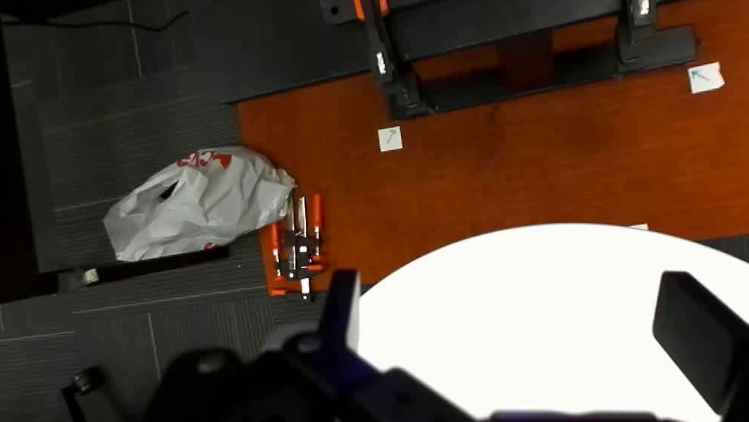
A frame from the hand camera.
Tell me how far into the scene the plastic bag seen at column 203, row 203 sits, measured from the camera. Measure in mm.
Around 1158 mm.

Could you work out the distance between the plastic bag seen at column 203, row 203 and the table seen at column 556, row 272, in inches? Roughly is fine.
I get 35 in.

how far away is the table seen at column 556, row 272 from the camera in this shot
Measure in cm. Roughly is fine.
That's 49 cm.

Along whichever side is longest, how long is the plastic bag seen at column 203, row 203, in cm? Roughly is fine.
40 cm or so.

